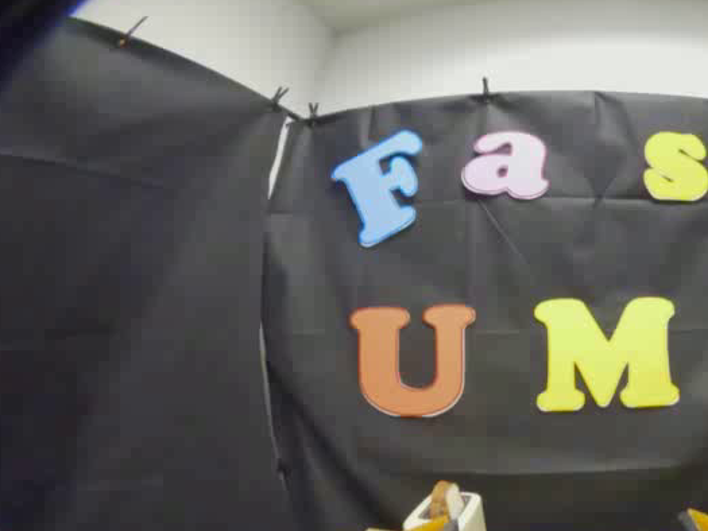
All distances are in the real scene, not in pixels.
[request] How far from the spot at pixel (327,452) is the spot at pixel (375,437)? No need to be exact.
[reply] around 16 cm
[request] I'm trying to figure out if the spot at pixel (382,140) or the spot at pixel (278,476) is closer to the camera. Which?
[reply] the spot at pixel (278,476)
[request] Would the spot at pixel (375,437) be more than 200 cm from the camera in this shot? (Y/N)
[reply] N
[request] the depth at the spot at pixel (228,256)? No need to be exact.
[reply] around 120 cm
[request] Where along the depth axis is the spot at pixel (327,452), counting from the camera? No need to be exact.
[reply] around 108 cm
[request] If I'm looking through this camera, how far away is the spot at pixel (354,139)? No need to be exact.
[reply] around 134 cm
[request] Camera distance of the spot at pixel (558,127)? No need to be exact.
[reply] around 111 cm
